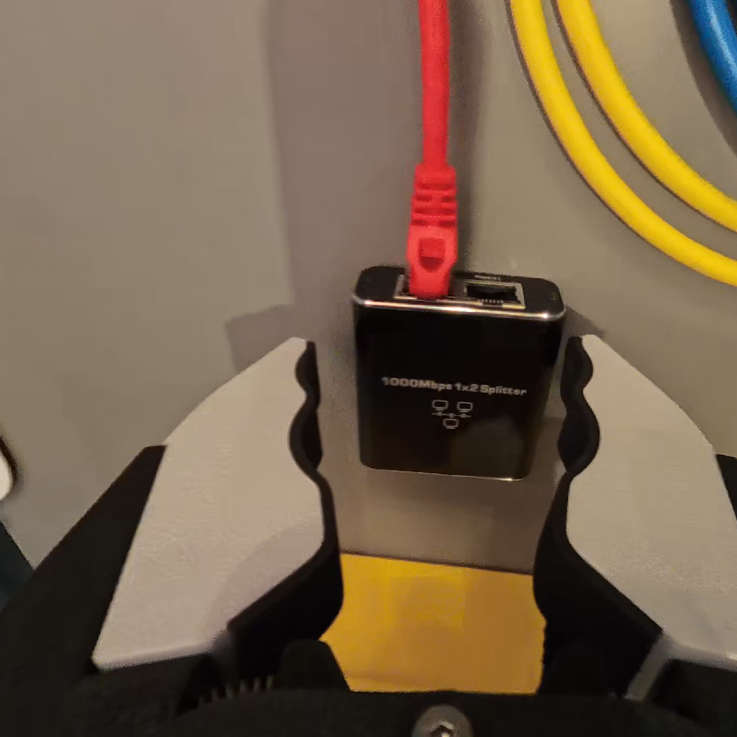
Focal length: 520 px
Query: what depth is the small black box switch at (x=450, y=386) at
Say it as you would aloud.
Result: One hundred thirty-five millimetres.
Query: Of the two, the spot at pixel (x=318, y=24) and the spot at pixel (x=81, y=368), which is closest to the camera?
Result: The spot at pixel (x=318, y=24).
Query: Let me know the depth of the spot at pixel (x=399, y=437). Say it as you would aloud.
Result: One hundred forty-nine millimetres.
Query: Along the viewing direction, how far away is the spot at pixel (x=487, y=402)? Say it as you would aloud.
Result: One hundred thirty-five millimetres.
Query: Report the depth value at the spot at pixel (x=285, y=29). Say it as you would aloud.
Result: One hundred seventeen millimetres.
